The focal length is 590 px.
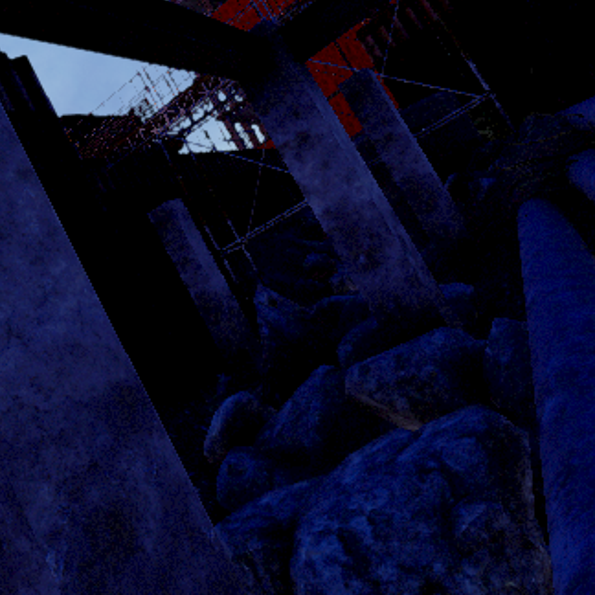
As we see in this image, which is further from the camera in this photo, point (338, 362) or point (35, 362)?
point (338, 362)

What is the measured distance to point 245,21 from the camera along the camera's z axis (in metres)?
45.7

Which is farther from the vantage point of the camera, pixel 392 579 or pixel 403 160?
pixel 403 160

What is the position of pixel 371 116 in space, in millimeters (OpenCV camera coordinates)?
(1332, -3349, 10646)

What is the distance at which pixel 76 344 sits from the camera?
1.83 meters

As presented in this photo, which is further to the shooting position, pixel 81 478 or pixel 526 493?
pixel 526 493

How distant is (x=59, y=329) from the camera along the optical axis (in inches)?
70.6

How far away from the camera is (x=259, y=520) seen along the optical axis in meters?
3.86

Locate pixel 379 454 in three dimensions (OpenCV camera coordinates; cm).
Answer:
(46, 90, 386)

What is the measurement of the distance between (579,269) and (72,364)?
4342 mm

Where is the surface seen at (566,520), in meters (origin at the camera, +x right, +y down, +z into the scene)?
(0.85, 0.69, 2.21)

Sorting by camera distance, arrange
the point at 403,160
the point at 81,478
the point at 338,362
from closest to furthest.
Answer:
1. the point at 81,478
2. the point at 338,362
3. the point at 403,160

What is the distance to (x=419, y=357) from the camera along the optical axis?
5070 mm

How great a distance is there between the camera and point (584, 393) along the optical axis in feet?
9.33

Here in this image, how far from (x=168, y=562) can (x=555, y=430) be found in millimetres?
1743

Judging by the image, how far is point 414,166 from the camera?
10663 mm

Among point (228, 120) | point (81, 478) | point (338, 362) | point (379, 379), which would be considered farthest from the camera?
point (228, 120)

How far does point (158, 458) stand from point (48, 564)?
515 mm

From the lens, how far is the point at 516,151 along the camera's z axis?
12835 mm

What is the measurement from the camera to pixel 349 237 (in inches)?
244

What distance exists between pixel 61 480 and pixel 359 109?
10.1m

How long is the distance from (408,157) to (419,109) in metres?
6.27

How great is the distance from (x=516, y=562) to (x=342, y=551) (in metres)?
0.84
